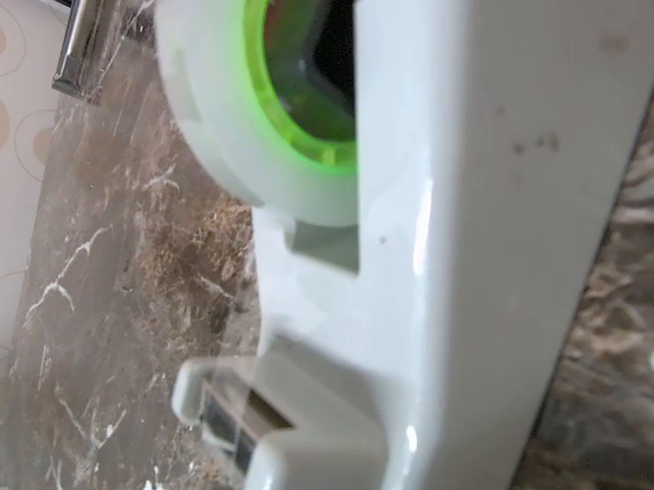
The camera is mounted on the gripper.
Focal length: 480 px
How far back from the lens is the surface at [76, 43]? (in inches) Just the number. 20.4
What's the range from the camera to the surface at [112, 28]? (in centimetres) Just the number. 44.0
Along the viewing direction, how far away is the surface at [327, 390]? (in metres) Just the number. 0.081
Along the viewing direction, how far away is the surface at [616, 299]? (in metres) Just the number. 0.076
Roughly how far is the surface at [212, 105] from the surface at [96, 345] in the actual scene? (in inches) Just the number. 10.6
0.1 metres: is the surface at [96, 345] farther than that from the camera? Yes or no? Yes.
